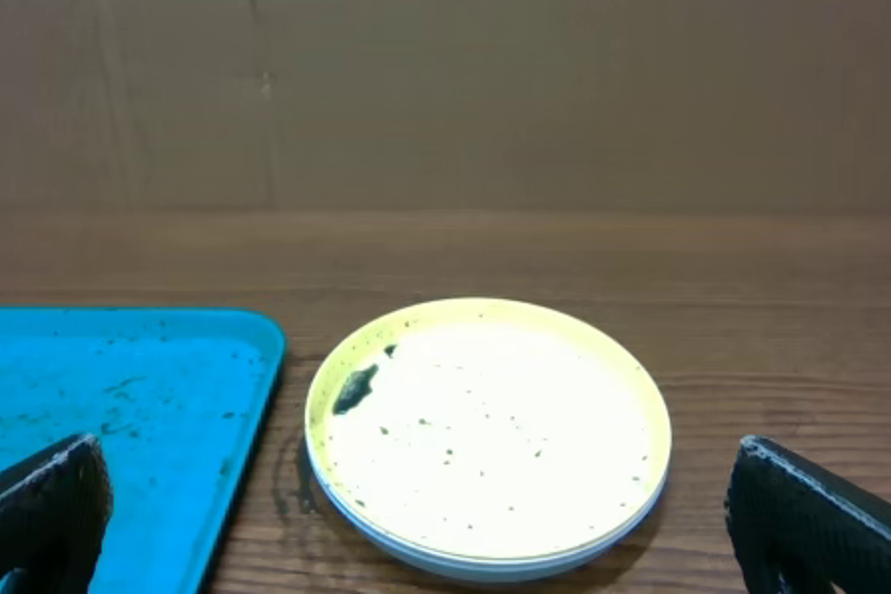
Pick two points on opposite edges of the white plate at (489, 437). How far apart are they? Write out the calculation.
Actual size ≈ 17.6 cm
Edges: (307, 439), (670, 439)
Size in pixels = 670 − 307 = 363 px
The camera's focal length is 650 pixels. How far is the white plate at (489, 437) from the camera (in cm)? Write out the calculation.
Distance = focal length × actual size ÷ size in pixels = 650 × 17.6 ÷ 363 = 31.5 cm
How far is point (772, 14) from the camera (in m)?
0.524
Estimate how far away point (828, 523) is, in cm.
7.2
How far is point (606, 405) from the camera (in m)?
0.346
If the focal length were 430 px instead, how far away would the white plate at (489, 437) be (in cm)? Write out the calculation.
Distance = focal length × actual size ÷ size in pixels = 430 × 17.6 ÷ 363 = 20.8 cm
